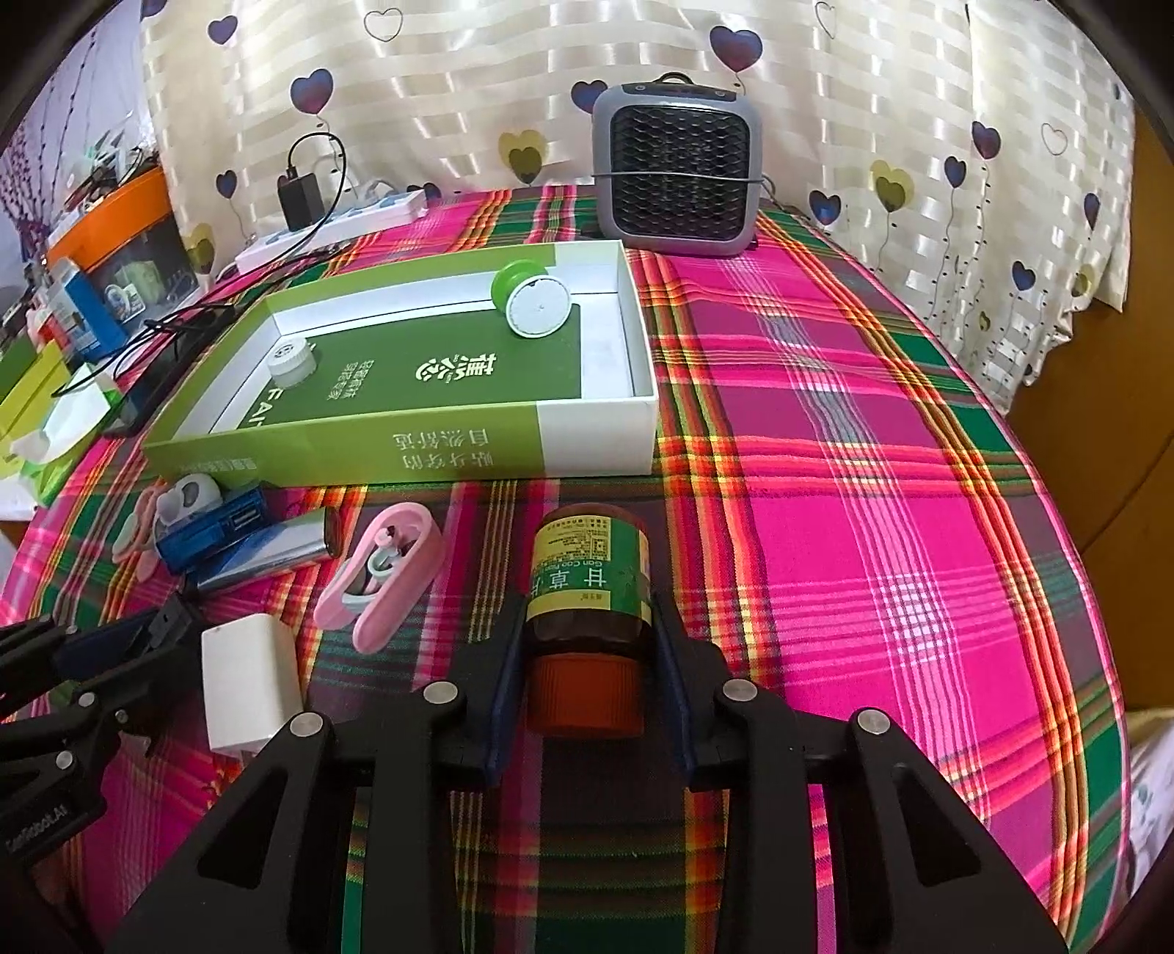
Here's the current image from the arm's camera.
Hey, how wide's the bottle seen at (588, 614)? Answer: Looks like 1.1 in.
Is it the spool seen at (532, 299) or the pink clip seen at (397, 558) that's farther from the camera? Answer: That's the spool.
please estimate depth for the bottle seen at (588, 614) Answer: I'd say 3.8 in.
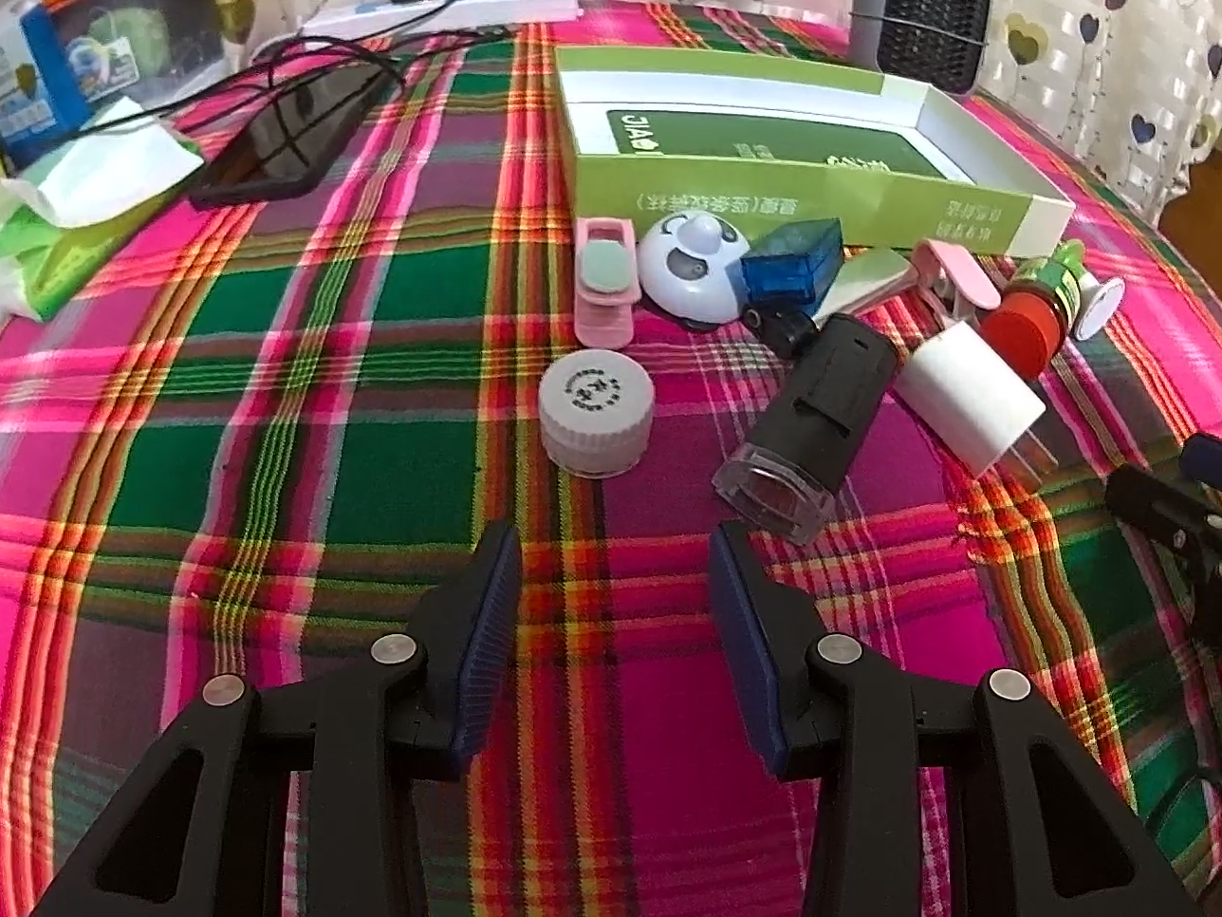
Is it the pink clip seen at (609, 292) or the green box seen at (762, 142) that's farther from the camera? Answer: That's the green box.
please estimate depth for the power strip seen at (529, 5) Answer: I'd say 17.1 in.
